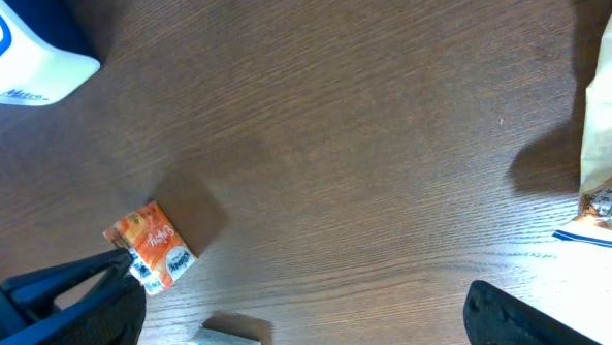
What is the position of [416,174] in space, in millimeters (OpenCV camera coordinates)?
(87, 1, 263)

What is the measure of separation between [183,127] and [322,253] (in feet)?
0.561

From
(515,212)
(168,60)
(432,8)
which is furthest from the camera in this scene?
(168,60)

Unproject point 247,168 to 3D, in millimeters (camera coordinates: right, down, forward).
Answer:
(-52, -3, 299)

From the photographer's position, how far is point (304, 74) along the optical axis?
0.862 feet

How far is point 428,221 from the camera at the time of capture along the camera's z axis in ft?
0.889

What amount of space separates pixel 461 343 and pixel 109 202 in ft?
1.220

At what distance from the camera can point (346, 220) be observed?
11.38 inches

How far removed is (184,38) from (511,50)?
0.248m

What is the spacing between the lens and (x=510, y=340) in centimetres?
7.5

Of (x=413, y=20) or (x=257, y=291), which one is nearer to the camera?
(x=413, y=20)

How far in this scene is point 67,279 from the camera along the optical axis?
0.776ft

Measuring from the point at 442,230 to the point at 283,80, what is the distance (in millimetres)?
176

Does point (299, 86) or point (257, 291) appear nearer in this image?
point (299, 86)

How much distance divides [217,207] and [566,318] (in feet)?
1.013

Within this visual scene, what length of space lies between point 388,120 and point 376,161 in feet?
0.111

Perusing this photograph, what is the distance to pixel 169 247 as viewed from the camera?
1.045 ft

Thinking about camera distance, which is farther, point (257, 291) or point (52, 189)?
point (52, 189)

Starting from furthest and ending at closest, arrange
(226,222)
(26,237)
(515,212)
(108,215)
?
(26,237) > (108,215) > (226,222) > (515,212)

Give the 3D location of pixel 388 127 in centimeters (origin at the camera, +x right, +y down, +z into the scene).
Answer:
(6.3, -3.4, 25.8)

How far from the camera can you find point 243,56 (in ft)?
0.889

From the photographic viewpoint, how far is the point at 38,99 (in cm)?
30.6

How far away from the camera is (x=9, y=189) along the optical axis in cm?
38.8
